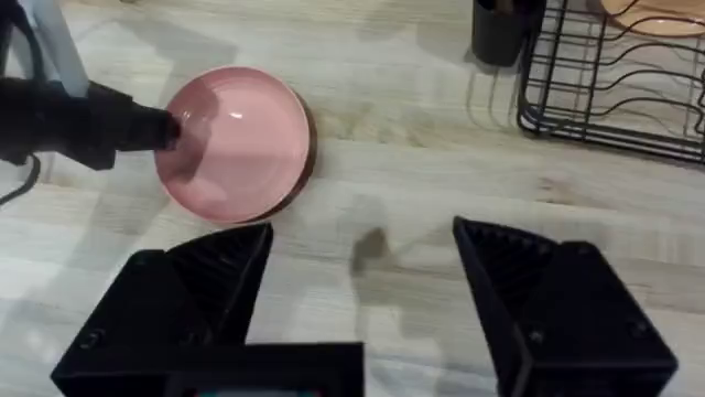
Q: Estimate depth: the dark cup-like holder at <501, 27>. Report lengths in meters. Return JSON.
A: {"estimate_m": 0.33}
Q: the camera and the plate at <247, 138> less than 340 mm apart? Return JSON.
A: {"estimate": false}
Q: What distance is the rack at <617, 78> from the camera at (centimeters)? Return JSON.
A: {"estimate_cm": 43}
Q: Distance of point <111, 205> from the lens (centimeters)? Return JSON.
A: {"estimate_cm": 48}
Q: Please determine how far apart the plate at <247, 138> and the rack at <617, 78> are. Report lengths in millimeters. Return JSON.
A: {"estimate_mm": 408}
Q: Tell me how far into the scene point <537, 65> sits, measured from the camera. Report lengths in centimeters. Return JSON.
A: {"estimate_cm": 44}
